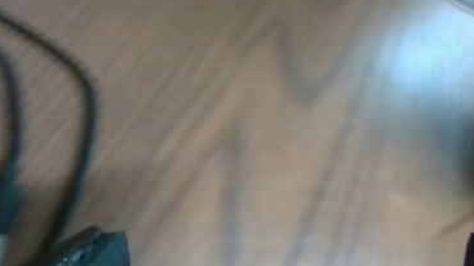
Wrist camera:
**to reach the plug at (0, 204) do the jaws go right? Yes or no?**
No.

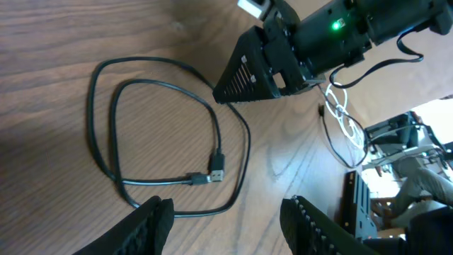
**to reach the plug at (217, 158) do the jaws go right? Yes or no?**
No.

